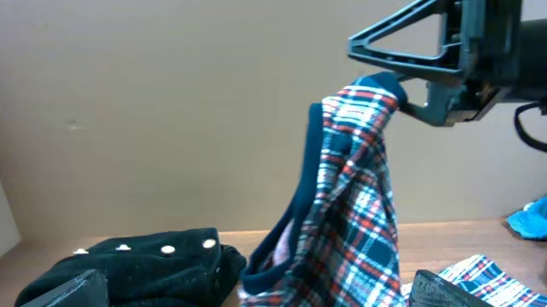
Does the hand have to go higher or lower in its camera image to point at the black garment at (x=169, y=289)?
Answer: down
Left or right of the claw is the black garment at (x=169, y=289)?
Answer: left
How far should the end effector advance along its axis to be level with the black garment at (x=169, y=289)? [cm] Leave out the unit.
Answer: 26.8
